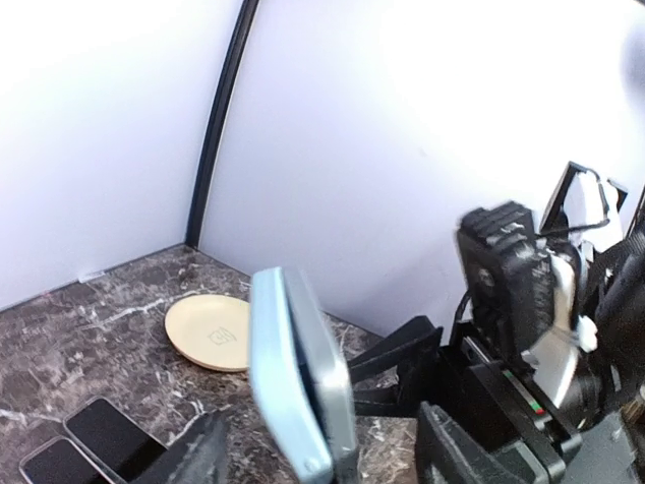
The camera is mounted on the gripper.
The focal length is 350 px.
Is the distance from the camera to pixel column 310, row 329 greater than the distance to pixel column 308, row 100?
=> Nope
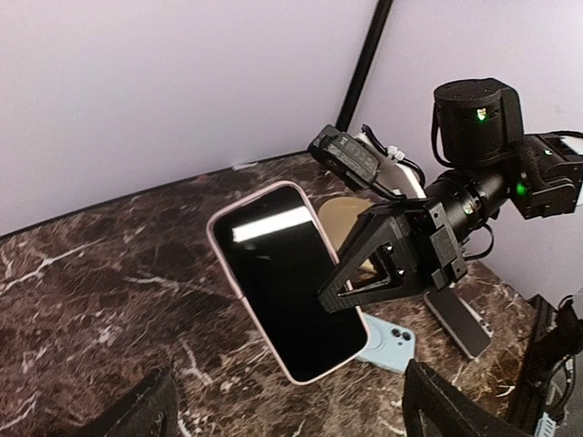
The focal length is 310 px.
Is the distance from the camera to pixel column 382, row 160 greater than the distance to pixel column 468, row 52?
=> Nope
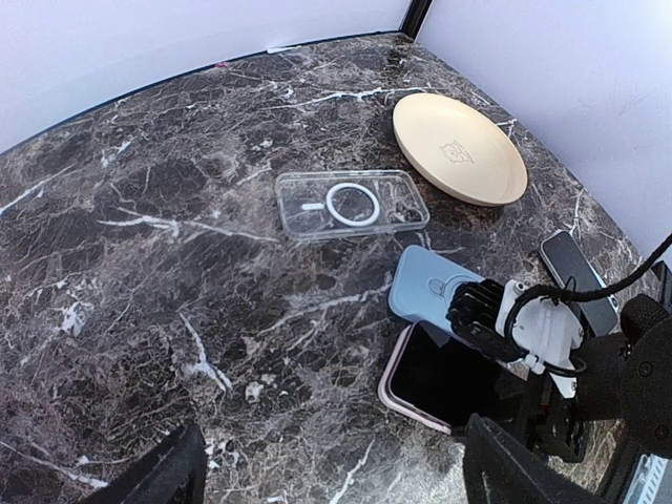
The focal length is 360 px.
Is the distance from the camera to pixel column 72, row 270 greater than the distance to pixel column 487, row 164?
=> Nope
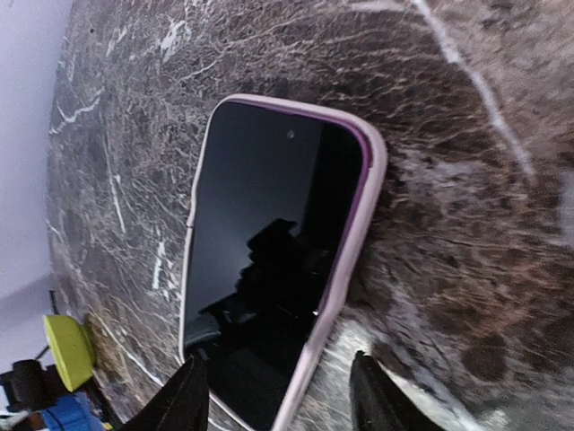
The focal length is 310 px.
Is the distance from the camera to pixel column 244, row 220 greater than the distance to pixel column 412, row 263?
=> Yep
